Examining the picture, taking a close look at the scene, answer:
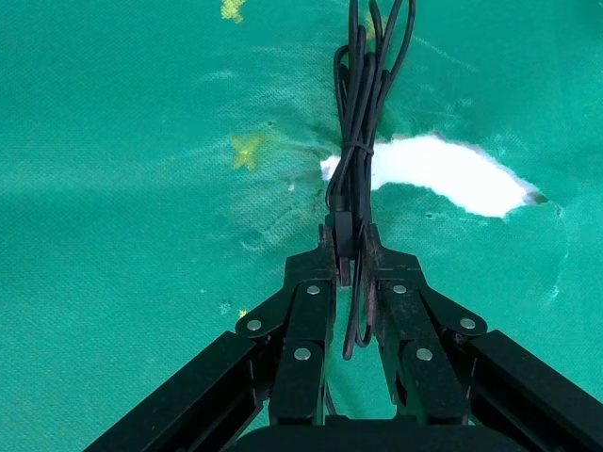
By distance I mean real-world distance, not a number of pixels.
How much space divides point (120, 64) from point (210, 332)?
131mm

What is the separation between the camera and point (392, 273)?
0.397 feet

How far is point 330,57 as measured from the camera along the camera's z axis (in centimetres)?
20.6

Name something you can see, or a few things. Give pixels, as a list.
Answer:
- thin black cable [359,121]

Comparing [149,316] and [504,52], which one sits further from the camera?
[504,52]

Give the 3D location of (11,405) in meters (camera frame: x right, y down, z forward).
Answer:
(-0.122, 0.076, 0.177)

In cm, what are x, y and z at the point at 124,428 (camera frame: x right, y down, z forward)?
(-3.0, 3.5, 7.1)

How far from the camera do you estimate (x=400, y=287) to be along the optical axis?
0.11 m

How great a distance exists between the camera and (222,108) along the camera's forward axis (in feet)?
0.65

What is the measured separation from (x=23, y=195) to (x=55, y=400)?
9.0 cm

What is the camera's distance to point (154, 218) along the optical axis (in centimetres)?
19.0

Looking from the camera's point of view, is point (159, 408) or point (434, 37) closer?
point (159, 408)

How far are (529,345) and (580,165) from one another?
0.10 metres

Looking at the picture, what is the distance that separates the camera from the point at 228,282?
0.625 ft

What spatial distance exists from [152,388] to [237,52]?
0.16 metres

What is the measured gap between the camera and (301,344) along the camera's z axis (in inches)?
3.54

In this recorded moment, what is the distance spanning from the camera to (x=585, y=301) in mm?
209
